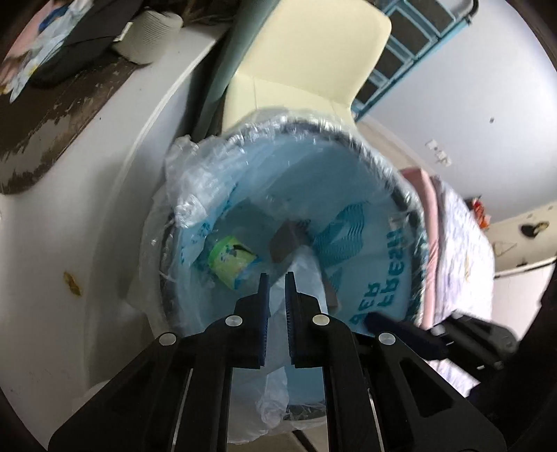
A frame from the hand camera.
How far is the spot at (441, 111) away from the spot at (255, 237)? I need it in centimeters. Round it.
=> Around 175 cm
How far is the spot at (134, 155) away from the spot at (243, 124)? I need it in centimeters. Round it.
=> Around 16 cm
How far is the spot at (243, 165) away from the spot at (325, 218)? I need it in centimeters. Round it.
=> Around 17 cm
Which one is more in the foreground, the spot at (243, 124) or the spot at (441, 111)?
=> The spot at (243, 124)
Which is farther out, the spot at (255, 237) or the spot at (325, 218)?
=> The spot at (255, 237)
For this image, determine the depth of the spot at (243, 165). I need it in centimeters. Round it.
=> Around 14 cm
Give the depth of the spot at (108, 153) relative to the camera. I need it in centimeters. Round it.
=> Around 18 cm
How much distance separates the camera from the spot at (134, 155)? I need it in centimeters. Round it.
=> Around 20 cm
